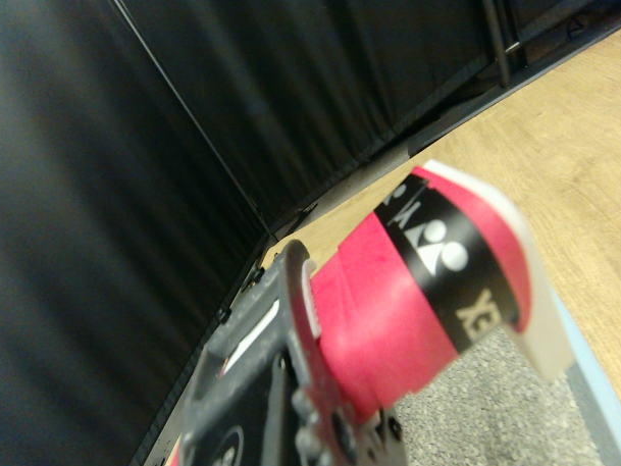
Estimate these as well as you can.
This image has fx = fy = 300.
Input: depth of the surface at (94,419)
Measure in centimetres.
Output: approximately 36.3 cm
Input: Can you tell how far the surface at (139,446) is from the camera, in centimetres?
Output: approximately 39.4 cm
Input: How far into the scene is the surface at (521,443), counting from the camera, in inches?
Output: approximately 6.4 in
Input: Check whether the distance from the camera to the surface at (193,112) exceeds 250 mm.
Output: yes
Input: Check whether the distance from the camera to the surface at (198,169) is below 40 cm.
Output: no
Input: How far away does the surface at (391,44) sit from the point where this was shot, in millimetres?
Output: approximately 417 mm
